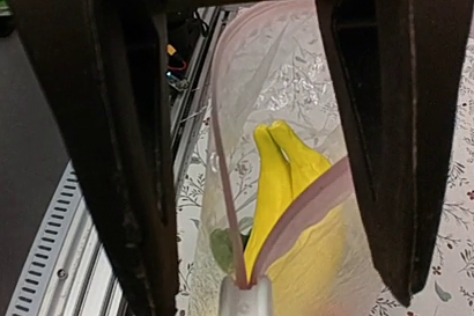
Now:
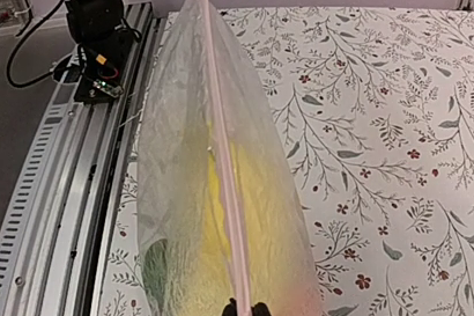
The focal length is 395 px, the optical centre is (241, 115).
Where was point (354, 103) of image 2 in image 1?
hidden
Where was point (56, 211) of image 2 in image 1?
hidden
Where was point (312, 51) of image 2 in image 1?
hidden
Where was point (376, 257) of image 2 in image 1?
[427, 296]
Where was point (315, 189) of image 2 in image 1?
hidden
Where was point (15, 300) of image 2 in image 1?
[55, 293]
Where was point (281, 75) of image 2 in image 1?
hidden
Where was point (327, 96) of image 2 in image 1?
hidden
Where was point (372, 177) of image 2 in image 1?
hidden
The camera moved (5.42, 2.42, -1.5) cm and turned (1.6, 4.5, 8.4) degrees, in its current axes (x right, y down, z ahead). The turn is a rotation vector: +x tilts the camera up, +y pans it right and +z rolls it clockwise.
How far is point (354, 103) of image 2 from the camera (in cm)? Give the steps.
In image 1: hidden, so can't triangulate
Depth: about 56.5 cm
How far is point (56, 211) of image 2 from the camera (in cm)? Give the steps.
In image 1: hidden, so can't triangulate
Depth: about 44.9 cm
